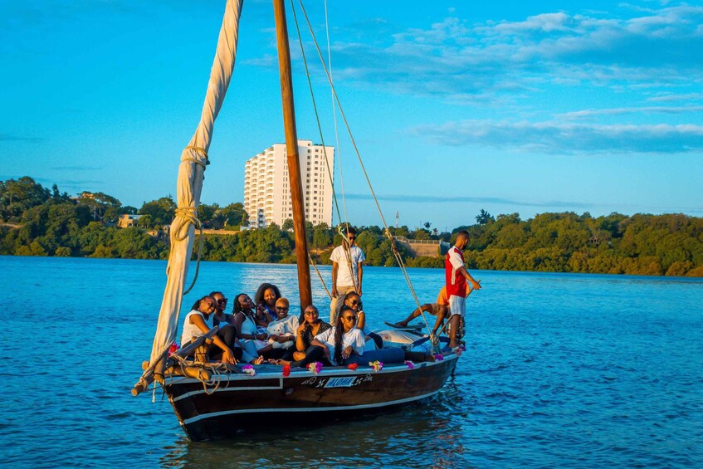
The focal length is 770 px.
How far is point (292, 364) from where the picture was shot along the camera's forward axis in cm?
1162

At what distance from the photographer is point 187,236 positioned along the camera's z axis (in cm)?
991

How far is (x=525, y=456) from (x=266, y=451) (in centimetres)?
418

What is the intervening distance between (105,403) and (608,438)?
31.5ft

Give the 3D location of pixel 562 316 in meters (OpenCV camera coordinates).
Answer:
(12.20, 4.76, 44.75)

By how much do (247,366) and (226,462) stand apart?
1.47 meters

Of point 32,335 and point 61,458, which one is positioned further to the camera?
point 32,335

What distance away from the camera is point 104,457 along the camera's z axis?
11.6m

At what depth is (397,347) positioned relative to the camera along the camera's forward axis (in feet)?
46.5

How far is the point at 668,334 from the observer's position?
118 feet

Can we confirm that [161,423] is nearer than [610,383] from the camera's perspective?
Yes

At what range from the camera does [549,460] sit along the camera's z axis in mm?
12289

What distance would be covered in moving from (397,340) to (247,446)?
4759 millimetres

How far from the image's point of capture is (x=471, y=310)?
46.7 metres

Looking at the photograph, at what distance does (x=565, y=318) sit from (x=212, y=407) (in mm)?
35680

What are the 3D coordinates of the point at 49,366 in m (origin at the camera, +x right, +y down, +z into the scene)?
(-7.69, 3.36, 19.69)

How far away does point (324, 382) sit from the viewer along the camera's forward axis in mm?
11641

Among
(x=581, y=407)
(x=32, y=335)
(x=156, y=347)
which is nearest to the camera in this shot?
(x=156, y=347)

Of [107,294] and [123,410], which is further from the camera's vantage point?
[107,294]

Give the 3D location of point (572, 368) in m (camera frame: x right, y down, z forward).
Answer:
(6.47, 3.94, 22.66)

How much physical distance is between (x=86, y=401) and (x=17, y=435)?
111 inches

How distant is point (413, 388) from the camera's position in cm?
1386

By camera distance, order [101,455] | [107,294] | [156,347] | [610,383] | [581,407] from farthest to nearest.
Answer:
[107,294] > [610,383] > [581,407] > [101,455] > [156,347]
